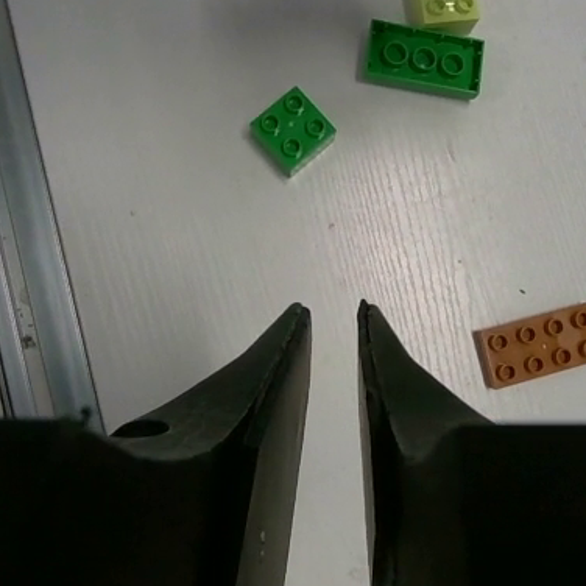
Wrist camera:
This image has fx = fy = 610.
(1) If the orange brick near <525, 349> slid sideways at a constant speed, which way, left or right, would get it out of the photo sooner?
Solution: right
(2) Assuming the lens faces north, is the orange brick near <525, 349> west or east of the small green brick near <290, 131>?
Solution: east
